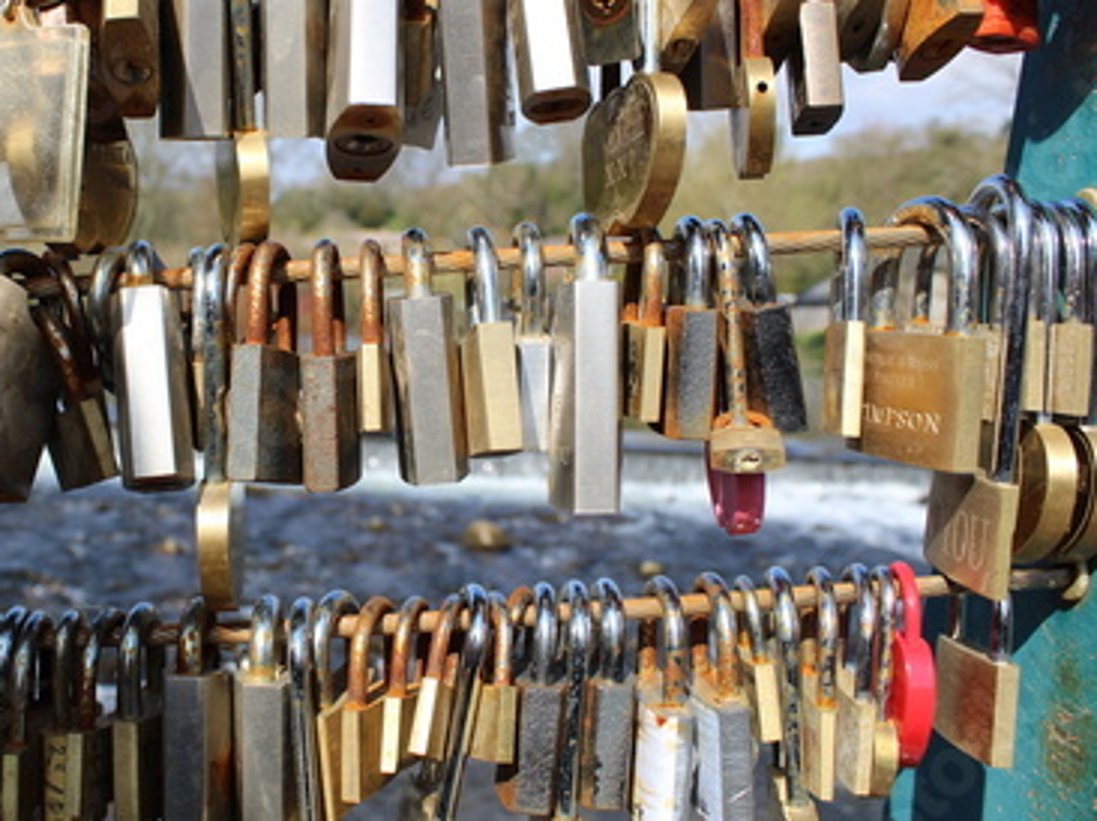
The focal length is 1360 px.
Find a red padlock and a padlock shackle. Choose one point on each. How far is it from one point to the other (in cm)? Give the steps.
Red padlock: pixel (912, 672), depth ~ 39.2 cm
Padlock shackle: pixel (325, 301), depth ~ 38.0 cm
Gap across the image ~ 19.9 cm
Depth gap = 39.2 - 38.0 = 1.2 cm
Total distance = sqrt(gap across the image**2 + depth gap**2) = sqrt(19.9**2 + 1.2**2) = 19.9 cm
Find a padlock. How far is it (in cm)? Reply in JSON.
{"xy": [993, 477], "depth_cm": 37.9}
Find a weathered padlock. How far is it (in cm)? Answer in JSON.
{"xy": [364, 37], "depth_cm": 36.1}
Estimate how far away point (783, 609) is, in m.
0.394
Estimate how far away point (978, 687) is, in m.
0.401
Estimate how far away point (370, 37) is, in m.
0.361
